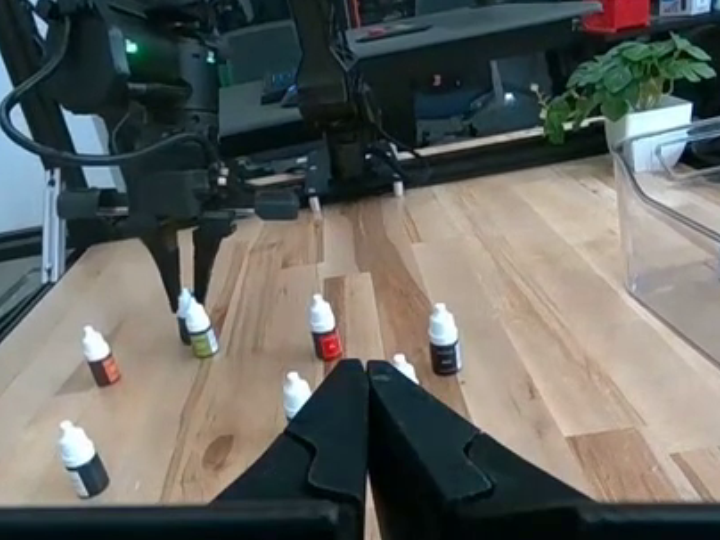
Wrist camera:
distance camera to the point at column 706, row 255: 36.5 cm.
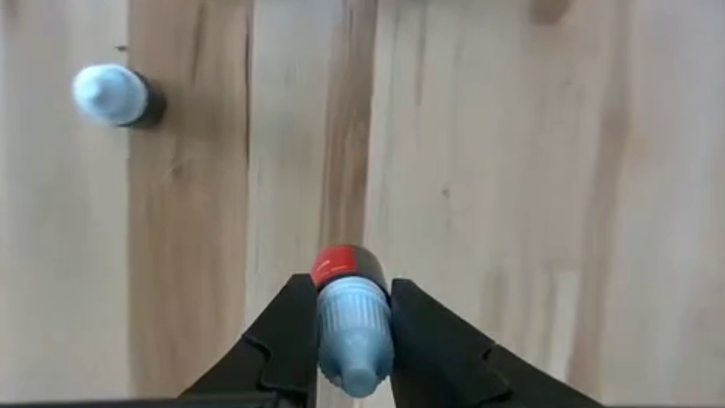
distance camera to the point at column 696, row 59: 20.3 cm.
